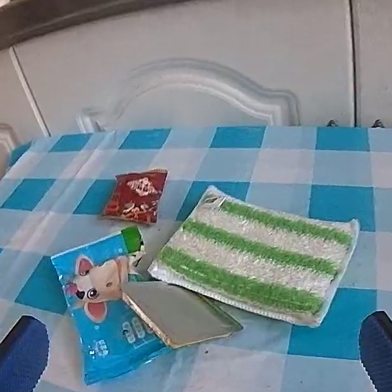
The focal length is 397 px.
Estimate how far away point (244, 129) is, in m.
0.443
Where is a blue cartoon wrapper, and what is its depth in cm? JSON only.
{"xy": [106, 304], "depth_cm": 27.0}
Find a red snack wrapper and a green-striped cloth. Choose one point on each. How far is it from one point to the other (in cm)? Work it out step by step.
Red snack wrapper: pixel (136, 199), depth ~ 35.6 cm
Green-striped cloth: pixel (256, 260), depth ~ 26.7 cm
Difference across the image ~ 10.8 cm
Depth difference = 35.6 - 26.7 = 8.9 cm
Straight-line distance = sqrt(difference across the image**2 + depth difference**2) = sqrt(10.8**2 + 8.9**2) = 14.0 cm
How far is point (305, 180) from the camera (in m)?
0.357
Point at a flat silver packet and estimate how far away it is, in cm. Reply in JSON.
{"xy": [183, 314], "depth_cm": 24.2}
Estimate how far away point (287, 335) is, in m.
0.244
